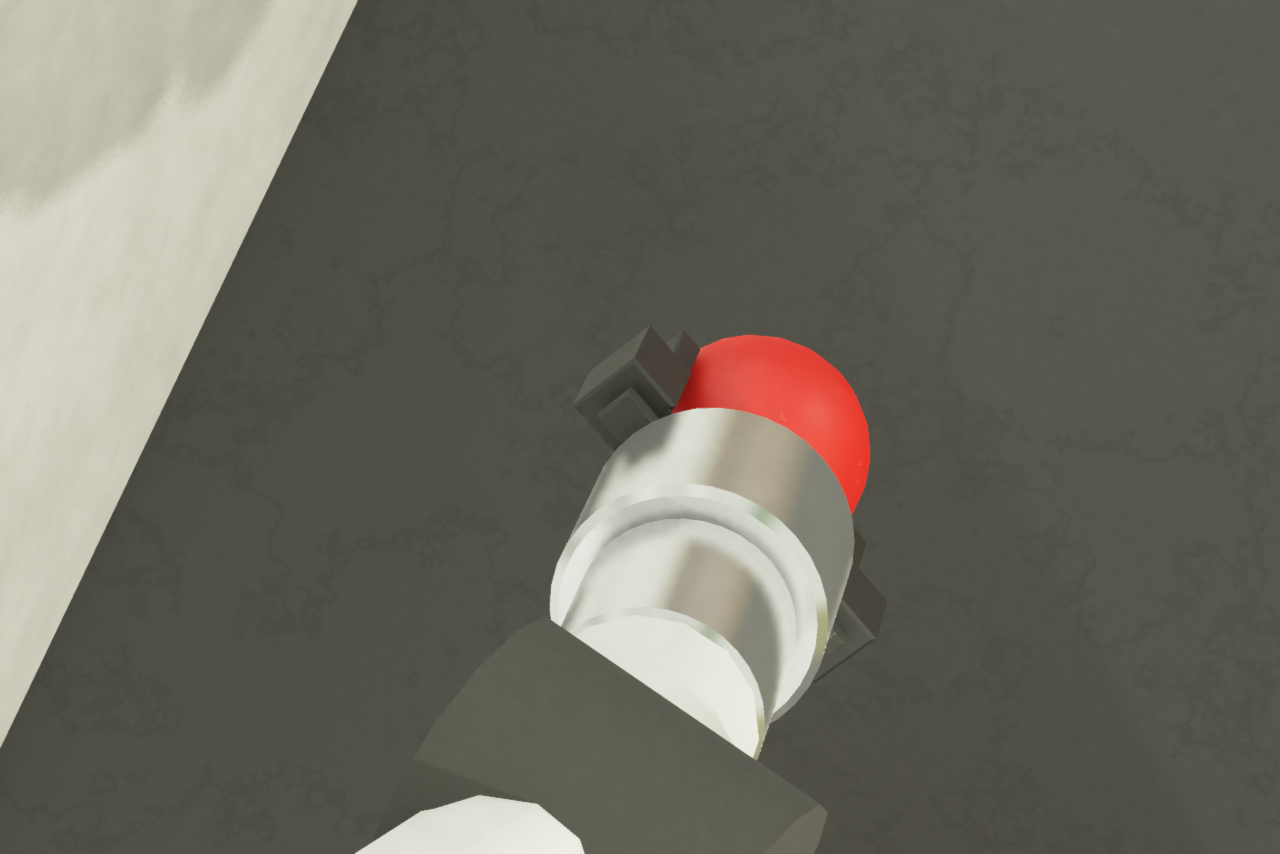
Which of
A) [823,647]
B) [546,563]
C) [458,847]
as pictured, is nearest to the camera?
[458,847]

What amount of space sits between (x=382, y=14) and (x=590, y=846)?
0.74 metres

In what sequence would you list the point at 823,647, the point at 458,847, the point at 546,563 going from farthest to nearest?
the point at 546,563
the point at 823,647
the point at 458,847

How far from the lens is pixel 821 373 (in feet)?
4.41

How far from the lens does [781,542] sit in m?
1.23

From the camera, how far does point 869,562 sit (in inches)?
66.27

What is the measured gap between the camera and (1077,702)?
166.2cm

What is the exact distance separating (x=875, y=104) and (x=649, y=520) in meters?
0.54

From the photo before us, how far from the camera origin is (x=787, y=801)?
1097 mm

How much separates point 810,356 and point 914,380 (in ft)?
1.20

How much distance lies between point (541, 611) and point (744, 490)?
448 mm

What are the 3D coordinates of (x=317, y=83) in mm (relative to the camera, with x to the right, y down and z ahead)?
(-119, -127, 1760)

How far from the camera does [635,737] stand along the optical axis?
1.09 m

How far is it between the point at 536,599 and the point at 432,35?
22.8cm

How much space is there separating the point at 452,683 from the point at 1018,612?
0.659 ft

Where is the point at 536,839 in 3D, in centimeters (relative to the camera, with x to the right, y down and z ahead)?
(-2.3, 9.4, 107.9)

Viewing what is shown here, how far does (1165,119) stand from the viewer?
1.75m

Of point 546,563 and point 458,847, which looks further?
point 546,563

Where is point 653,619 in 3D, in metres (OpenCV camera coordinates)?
(0.003, 0.047, 1.173)

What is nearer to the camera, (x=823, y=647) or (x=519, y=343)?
(x=823, y=647)

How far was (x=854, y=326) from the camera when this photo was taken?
1.72 metres

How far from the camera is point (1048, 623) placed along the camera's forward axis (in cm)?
167.3

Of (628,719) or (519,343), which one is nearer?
(628,719)
